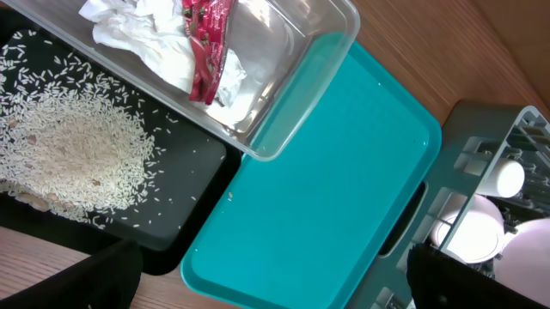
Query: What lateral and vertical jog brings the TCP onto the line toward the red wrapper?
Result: 7.3cm to the left, 7.9cm up.
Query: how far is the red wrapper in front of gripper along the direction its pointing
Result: 24.8cm.
